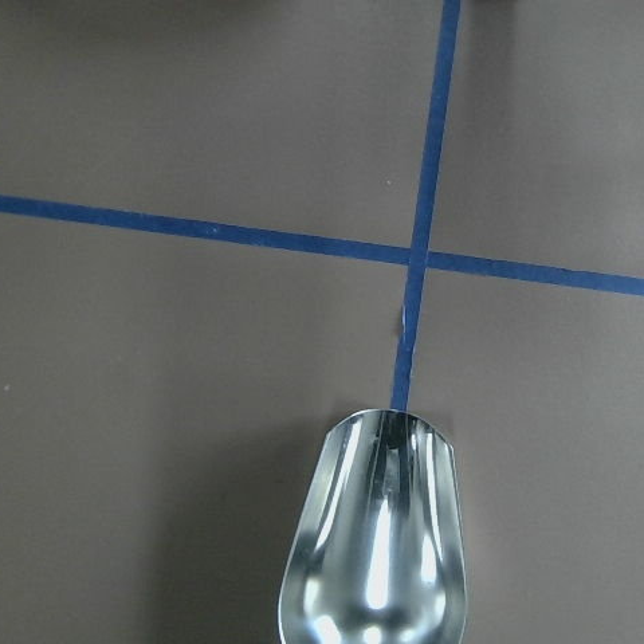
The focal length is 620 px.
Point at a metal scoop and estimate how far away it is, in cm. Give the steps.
Location: (376, 560)
Edges: (298, 526), (459, 526)
Span in pixels = 459 - 298 = 161 px
True span ≈ 8.7 cm
Distance = focal length * true span / span in pixels = 620 * 8.7 / 161 = 33.5 cm
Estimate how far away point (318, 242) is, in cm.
35.9
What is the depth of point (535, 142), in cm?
36.2
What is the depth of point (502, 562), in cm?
35.9
